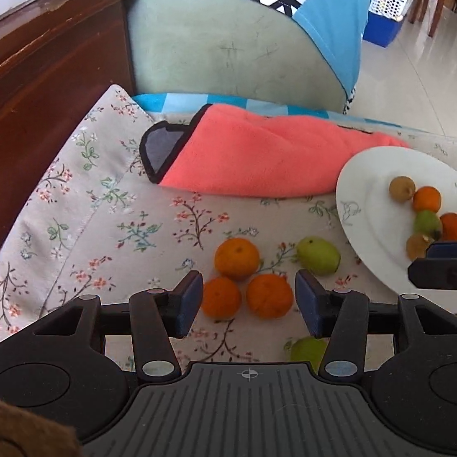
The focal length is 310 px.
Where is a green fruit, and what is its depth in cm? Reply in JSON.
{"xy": [318, 255], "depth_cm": 23.5}
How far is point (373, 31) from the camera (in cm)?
146.0
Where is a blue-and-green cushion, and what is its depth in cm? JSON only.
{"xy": [242, 22], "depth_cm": 34.6}
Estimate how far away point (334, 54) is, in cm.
35.6
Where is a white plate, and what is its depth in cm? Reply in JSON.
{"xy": [371, 181], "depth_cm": 30.8}
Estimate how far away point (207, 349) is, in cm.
20.1
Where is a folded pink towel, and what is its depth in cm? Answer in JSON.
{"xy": [271, 163], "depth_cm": 29.4}
